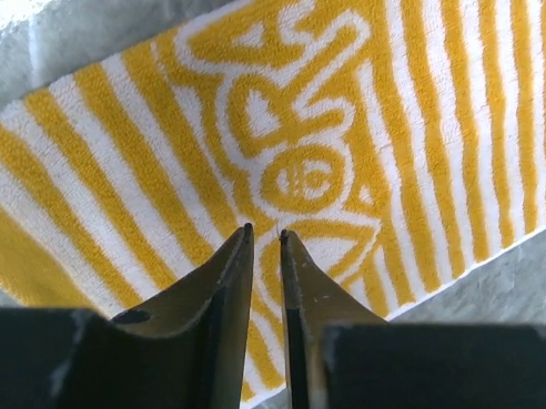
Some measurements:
[request] How far is pixel (13,264) from where the picture was taken?
[reply] Its depth is about 159 millimetres.
[request] How far is pixel (294,265) from where the picture was taken?
[reply] Its depth is about 107 millimetres.
[request] How far is pixel (408,90) from where the picture was taken?
[reply] Its depth is about 173 millimetres.
[request] How far is pixel (398,162) from where the picture was taken?
[reply] Its depth is about 186 millimetres.
